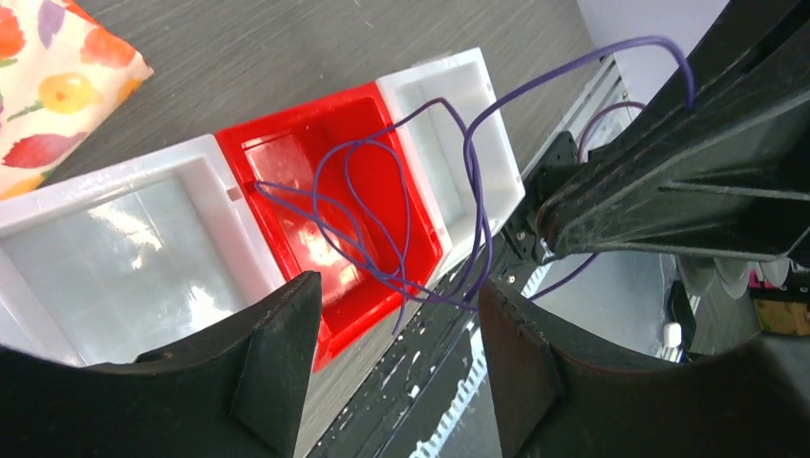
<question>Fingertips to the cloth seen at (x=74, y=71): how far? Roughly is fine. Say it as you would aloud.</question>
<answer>twenty-three centimetres</answer>
